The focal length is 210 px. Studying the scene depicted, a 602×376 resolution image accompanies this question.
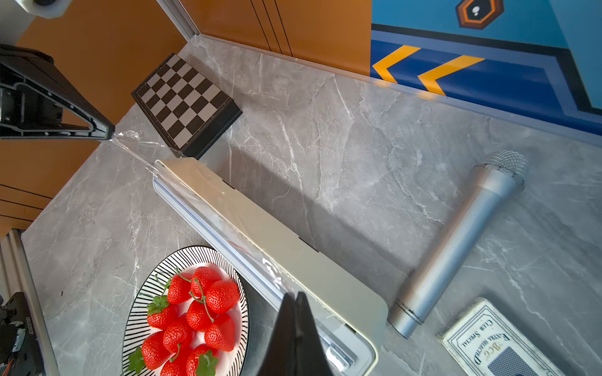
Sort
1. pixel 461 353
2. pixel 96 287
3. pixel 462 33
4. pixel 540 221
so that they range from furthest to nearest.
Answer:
pixel 96 287 > pixel 462 33 > pixel 540 221 > pixel 461 353

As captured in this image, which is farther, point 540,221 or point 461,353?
point 540,221

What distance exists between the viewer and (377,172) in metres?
0.330

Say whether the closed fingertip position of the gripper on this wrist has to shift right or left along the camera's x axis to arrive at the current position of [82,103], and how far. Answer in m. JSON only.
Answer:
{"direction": "left", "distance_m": 0.191}

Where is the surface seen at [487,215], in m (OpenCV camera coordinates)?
(0.219, 0.033, 0.239)

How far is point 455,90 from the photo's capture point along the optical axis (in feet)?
1.146

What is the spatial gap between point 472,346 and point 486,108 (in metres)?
0.306

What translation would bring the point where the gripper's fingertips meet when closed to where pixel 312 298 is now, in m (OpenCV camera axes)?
(0.012, 0.026, 0.055)

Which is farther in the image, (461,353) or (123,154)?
(123,154)

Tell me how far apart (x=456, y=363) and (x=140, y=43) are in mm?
920

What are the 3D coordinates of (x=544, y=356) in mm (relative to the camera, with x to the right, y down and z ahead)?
(235, 151, 198)

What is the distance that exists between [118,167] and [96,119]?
1.415ft

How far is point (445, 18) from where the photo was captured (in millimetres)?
283

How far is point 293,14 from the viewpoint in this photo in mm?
423

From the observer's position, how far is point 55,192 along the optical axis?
589mm

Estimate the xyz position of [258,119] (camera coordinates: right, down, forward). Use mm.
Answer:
(-76, -128, 448)

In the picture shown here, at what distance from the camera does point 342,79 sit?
421 mm

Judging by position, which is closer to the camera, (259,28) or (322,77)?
(322,77)

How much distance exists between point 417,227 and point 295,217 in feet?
0.572

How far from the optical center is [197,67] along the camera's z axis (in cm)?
59.6

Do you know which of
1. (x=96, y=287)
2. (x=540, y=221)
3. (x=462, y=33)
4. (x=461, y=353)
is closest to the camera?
(x=461, y=353)

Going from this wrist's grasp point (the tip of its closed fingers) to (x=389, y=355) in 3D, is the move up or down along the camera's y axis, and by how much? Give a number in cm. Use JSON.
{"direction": "down", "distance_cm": 13.5}

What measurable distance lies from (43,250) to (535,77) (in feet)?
3.213

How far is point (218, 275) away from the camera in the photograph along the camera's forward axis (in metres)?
0.325

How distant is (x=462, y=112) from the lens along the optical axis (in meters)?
0.325

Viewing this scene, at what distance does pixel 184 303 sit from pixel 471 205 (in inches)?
16.23

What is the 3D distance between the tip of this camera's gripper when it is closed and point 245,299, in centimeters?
21.5
